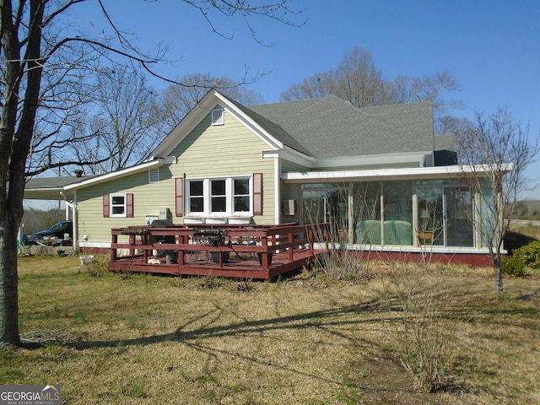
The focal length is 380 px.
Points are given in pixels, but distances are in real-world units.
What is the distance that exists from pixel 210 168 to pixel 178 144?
162 cm

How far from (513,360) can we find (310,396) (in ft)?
8.48

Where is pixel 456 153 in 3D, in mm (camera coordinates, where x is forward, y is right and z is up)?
(14844, 7238, 1912)

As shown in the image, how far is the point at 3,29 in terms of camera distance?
4.57 metres

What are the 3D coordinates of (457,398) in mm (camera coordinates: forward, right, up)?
(3572, 1750, -1828)

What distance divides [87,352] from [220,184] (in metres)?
9.29

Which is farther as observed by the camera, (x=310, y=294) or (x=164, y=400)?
(x=310, y=294)

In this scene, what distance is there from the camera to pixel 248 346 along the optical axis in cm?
495

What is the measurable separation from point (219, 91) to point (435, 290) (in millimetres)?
10932

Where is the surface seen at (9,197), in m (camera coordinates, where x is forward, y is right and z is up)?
(4.68, -3.18, 0.06)

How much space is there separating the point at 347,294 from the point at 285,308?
161 cm

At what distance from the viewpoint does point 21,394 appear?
3.70 metres

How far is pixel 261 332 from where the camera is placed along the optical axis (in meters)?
5.46

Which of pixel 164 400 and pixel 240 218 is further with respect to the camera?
pixel 240 218

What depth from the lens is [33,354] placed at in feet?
15.1

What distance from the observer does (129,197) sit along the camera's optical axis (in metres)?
14.9

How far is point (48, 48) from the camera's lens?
603 centimetres

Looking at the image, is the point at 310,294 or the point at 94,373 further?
the point at 310,294

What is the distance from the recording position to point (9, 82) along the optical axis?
461 centimetres

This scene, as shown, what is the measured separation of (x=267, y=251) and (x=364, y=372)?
187 inches

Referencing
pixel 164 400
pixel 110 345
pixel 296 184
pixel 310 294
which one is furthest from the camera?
pixel 296 184

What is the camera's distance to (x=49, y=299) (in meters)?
7.73

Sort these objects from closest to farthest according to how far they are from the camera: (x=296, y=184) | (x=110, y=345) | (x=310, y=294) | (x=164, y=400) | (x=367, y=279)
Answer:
(x=164, y=400)
(x=110, y=345)
(x=310, y=294)
(x=367, y=279)
(x=296, y=184)
